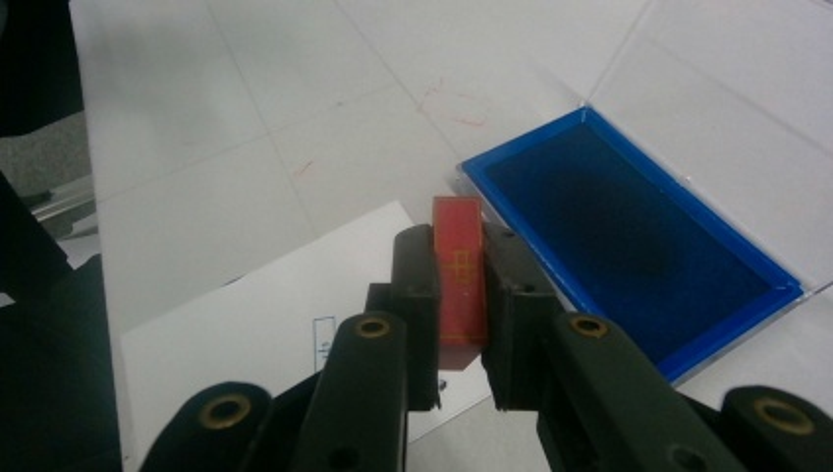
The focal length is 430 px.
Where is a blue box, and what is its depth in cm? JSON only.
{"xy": [649, 262], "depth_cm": 18.4}
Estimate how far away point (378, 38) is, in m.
0.311
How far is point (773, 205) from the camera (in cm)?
21.3
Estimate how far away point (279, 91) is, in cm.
28.8
